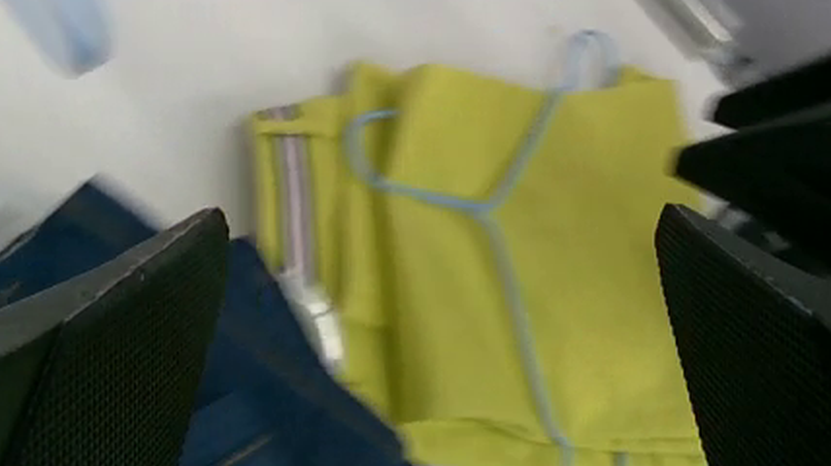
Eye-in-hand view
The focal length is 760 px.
(1) Ignoring left-right and up-down, how far ahead of the fingers along the gripper's pointing direction is the cloth near (406, 270)? I need it in centimetres. Round it. Number only.
Solution: 13
(2) Tell me the sideways distance I'd have to cover to line up with the cloth near (406, 270). I need it in centimetres. Round it.
Solution: left: 2
